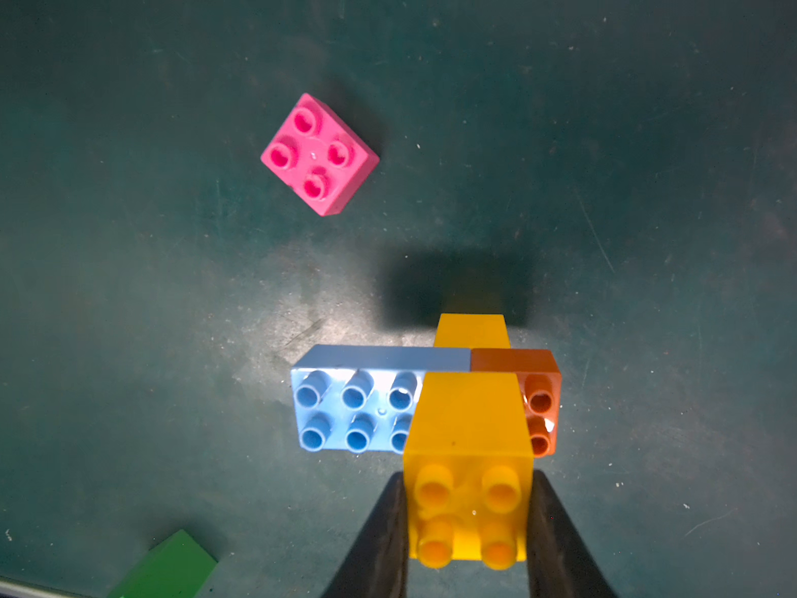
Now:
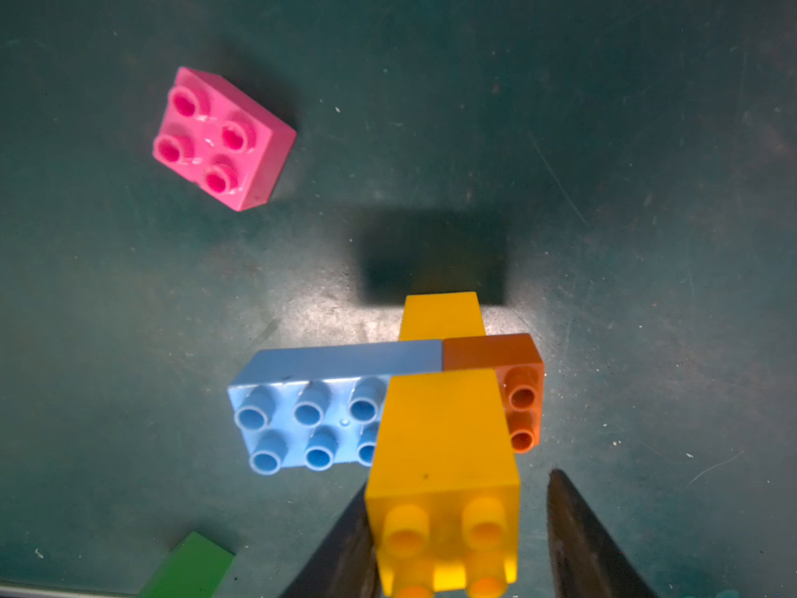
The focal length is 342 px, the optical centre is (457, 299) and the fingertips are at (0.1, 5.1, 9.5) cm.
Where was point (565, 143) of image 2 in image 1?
[605, 201]
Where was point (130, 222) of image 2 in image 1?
[211, 212]
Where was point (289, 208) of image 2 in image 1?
[358, 221]
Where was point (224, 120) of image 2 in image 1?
[332, 140]
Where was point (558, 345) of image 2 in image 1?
[576, 380]
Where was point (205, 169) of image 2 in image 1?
[305, 176]
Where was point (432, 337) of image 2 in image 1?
[463, 346]
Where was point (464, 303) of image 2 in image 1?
[492, 323]
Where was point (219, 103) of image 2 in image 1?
[329, 125]
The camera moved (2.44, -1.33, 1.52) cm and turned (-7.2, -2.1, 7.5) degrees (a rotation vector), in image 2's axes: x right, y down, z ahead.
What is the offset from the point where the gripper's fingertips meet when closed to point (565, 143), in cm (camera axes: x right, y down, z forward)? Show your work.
Same point in image 1: (605, 201)
Lens distortion: small
Without the rotation = (605, 201) rotated by (7.2, 2.1, -7.5) degrees = (610, 129)
Parallax in x = 610 − 565 = 45 px
Pixels from centre = 610 − 457 = 153 px
Depth = (focal length × move right − pixels from centre × move ahead) ÷ parallax = (342 × 2.44 − 153 × 1.52) ÷ 45 = (834.48 − 232.56) ÷ 45 = 601.92 ÷ 45 = 13.4 cm
Right of the camera ≈ 4.2 cm
Down from the camera ≈ -5.7 cm
From the fingertips = (right, down, depth) − fingertips = (4.2, -5.7, 13.4) − (0.1, 5.1, 9.5) = (4.1, -10.8, 3.9) cm
Would the fingertips close on that exact spot? no
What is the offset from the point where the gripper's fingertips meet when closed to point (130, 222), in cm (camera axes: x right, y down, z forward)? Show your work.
Same point in image 1: (211, 212)
Lens distortion: small
Without the rotation = (211, 212) rotated by (7.2, 2.1, -7.5) degrees = (210, 201)
Parallax in x = 210 − 130 = 80 px
Pixels from centre = 210 − 457 = -247 px
Depth = (focal length × move right − pixels from centre × move ahead) ÷ parallax = (342 × 2.44 − (-247) × 1.52) ÷ 80 = (834.48 − (-375.44)) ÷ 80 = 1209.92 ÷ 80 = 15.1 cm
Right of the camera ≈ -14.5 cm
Down from the camera ≈ -3.2 cm
From the fingertips = (right, down, depth) − fingertips = (-14.5, -3.2, 15.1) − (0.1, 5.1, 9.5) = (-14.6, -8.3, 5.6) cm
Would the fingertips close on that exact spot? no
